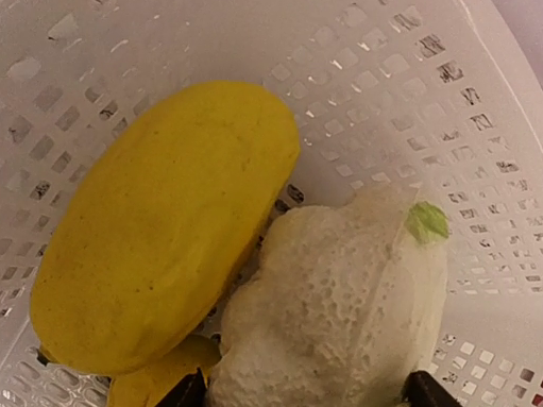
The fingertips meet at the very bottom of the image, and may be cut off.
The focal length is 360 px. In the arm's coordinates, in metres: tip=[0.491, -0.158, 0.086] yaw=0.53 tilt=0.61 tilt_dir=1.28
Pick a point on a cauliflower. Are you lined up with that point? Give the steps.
Cauliflower: at (328, 338)
Where the gripper would land if lowered straight down: (306, 392)
Offset right in the picture ≈ -0.002 m
Offset up in the picture ≈ 0.023 m
Picture right, in the arm's axes = (cos(yaw), sin(yaw)) = (cos(0.53), sin(0.53)) = (0.863, 0.506)
Picture up, in the arm's axes = (-sin(yaw), cos(yaw)) = (-0.506, 0.863)
Move = offset right * picture right + offset up * picture up = -0.002 * (0.863, 0.506) + 0.023 * (-0.506, 0.863) = (-0.013, 0.019) m
Goal = tip + move = (0.491, -0.158) + (-0.013, 0.019) = (0.478, -0.139) m
Distance to move = sqrt((-0.013)^2 + 0.019^2) = 0.023 m
Lined up (within 0.02 m)? 0.023 >= 0.02, so no
